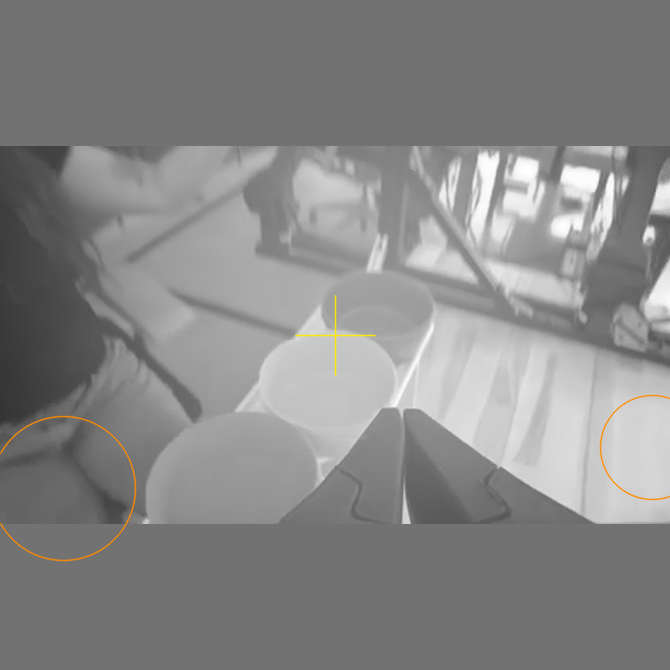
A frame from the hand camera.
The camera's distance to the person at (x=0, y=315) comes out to 715 millimetres.
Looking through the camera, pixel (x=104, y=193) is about 845 millimetres away.
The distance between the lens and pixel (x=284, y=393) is 437 millimetres.
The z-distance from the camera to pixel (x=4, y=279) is 712 millimetres.
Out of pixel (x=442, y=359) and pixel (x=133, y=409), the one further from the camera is pixel (x=133, y=409).
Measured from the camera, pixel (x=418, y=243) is 950 millimetres away.
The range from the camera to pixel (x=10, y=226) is 716 millimetres.
